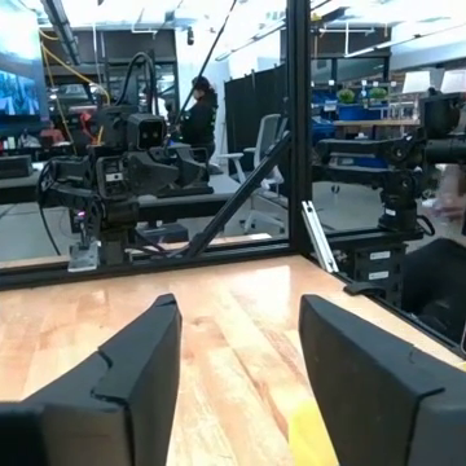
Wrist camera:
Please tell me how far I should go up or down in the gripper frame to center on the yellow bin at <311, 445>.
Down: 17.0 centimetres.
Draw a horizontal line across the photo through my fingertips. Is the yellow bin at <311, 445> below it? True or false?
True.
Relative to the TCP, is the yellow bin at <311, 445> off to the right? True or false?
True.
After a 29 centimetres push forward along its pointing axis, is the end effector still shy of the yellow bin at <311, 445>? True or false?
False.
